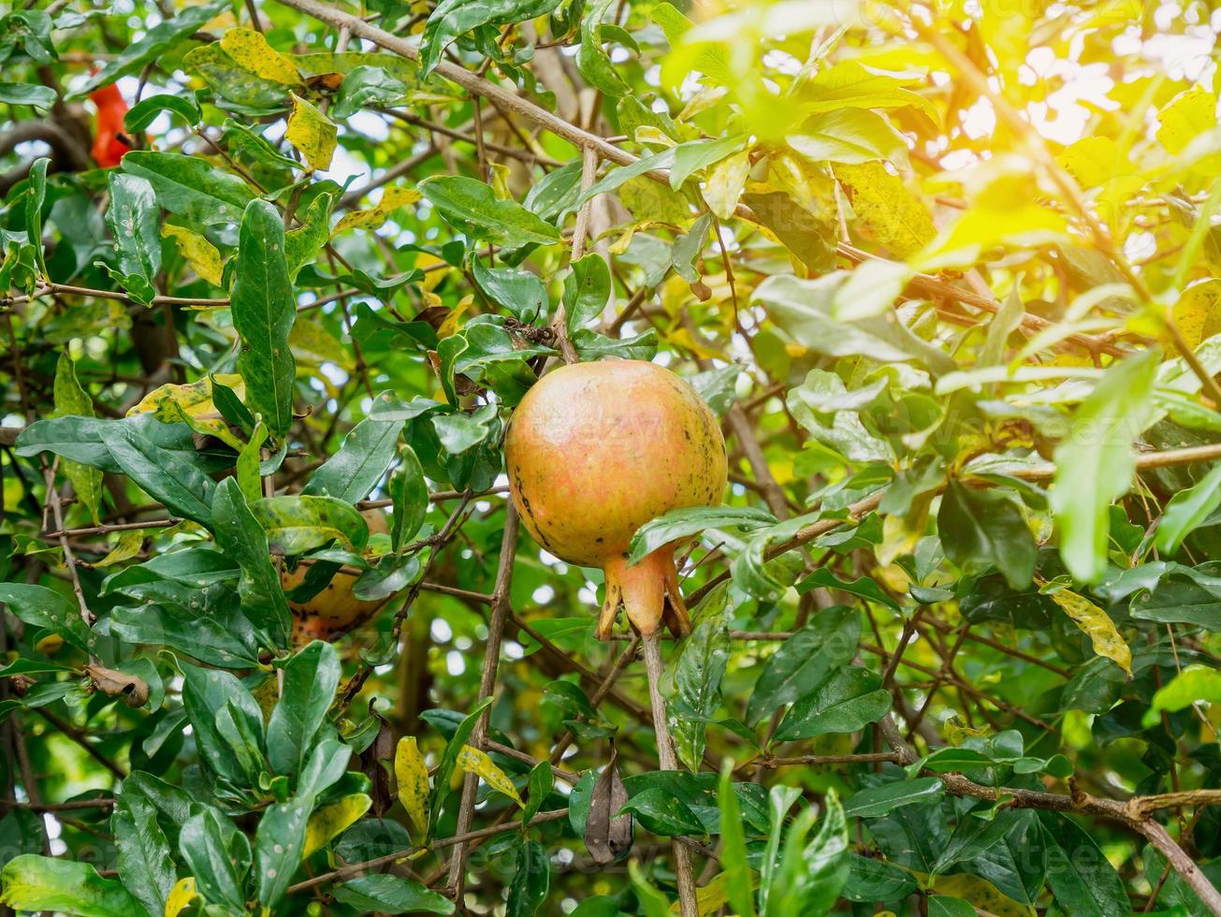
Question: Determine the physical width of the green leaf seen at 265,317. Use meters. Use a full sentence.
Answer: The physical width of the green leaf seen at 265,317 comes out to 0.022 meters.

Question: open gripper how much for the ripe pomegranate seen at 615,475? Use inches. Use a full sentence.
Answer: The ripe pomegranate seen at 615,475 is roughly 2.9 inches across.

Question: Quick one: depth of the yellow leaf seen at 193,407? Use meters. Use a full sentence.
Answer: The distance between the lens and the yellow leaf seen at 193,407 is 0.645 meters.

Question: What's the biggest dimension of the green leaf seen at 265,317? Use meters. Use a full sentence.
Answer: The true length of the green leaf seen at 265,317, not its pixel size, is 0.085 meters.

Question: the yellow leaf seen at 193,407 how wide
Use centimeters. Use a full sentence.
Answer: For the yellow leaf seen at 193,407, the width is 1.8 centimeters.

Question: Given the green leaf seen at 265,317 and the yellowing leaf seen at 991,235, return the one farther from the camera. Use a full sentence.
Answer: Of the green leaf seen at 265,317 and the yellowing leaf seen at 991,235, the camera is farther from the green leaf.

